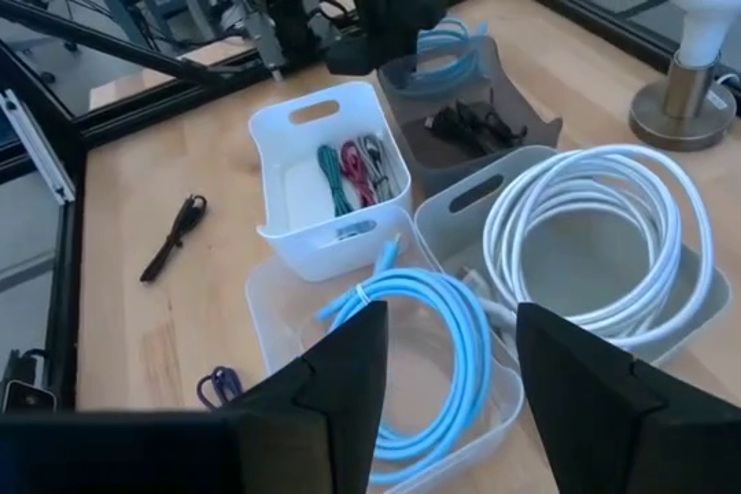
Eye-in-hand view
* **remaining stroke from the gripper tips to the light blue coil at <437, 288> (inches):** 7.5
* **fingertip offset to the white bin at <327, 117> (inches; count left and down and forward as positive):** (4.4, -0.5, 17.0)
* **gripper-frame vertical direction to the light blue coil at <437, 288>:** down
